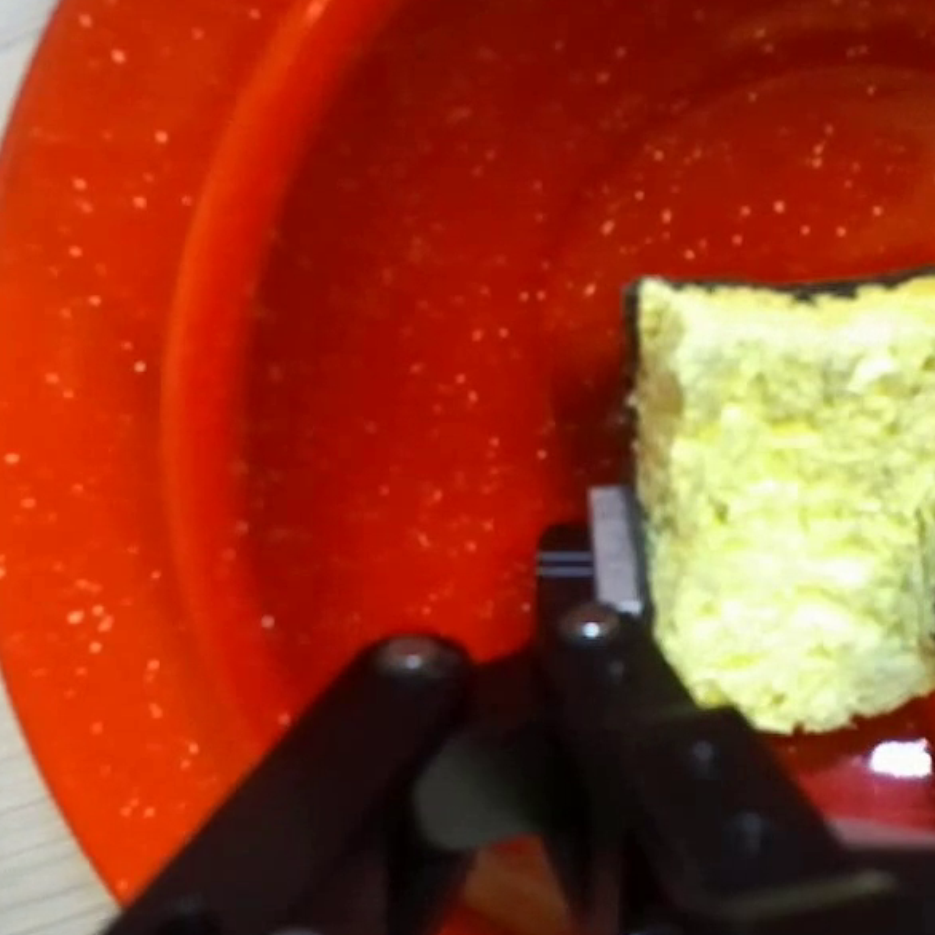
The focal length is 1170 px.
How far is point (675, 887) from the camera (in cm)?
8.7
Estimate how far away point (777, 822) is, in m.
0.09
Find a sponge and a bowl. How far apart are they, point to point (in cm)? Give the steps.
Sponge: pixel (832, 420), depth: about 15.3 cm
Bowl: pixel (425, 339), depth: about 17.0 cm
Gap across the image: about 5.7 cm
Depth gap = 17.0 - 15.3 = 1.7 cm
Total distance = sqrt(gap across the image^2 + depth gap^2) = sqrt(5.7^2 + 1.7^2) = 5.9 cm
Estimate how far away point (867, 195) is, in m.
0.17
